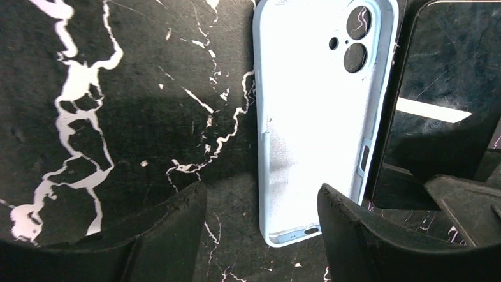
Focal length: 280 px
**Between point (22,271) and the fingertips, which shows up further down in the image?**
point (22,271)

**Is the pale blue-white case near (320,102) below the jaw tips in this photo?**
no

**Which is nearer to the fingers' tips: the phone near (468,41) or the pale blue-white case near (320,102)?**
pale blue-white case

